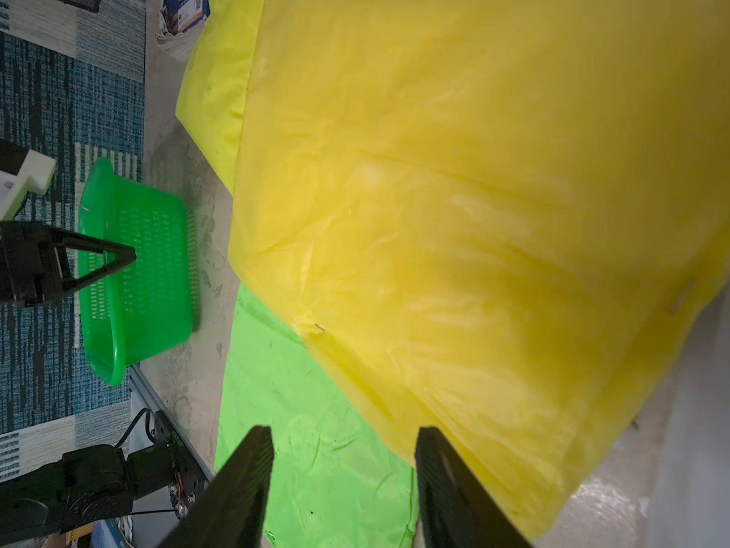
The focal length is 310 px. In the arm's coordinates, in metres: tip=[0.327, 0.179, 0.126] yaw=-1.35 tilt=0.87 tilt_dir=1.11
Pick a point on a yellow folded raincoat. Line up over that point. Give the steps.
Yellow folded raincoat: at (479, 213)
Spot straight below the gripper: (439, 394)
Error right in the image ≈ 0.021 m
Error up in the image ≈ 0.075 m
Image right, in the arm's axes = (cos(yaw), sin(yaw)) = (cos(-1.35), sin(-1.35)) = (0.219, -0.976)
Image up, in the arm's axes = (-sin(yaw), cos(yaw)) = (0.976, 0.219)
Move = error right × image right + error up × image up = 0.021 × (0.219, -0.976) + 0.075 × (0.976, 0.219) = (0.078, -0.004) m
Target = tip + move = (0.327, 0.179) + (0.078, -0.004) = (0.405, 0.175) m
Distance to move = √(0.078² + (-0.004)²) = 0.078 m
Already lined up (within 0.02 m)? 0.078 ≥ 0.02, so no
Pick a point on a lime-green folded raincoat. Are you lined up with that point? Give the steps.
Lime-green folded raincoat: at (313, 474)
Spot straight below the gripper: (439, 394)
Error right in the image ≈ -0.119 m
Error up in the image ≈ -0.090 m
Image right, in the arm's axes = (cos(yaw), sin(yaw)) = (cos(-1.35), sin(-1.35)) = (0.219, -0.976)
Image up, in the arm's axes = (-sin(yaw), cos(yaw)) = (0.976, 0.219)
Move = error right × image right + error up × image up = -0.119 × (0.219, -0.976) + (-0.090) × (0.976, 0.219) = (-0.114, 0.096) m
Target = tip + move = (0.327, 0.179) + (-0.114, 0.096) = (0.213, 0.275) m
Distance to move = √((-0.114)² + 0.096²) = 0.149 m
Lined up (within 0.02 m)? 0.149 ≥ 0.02, so no
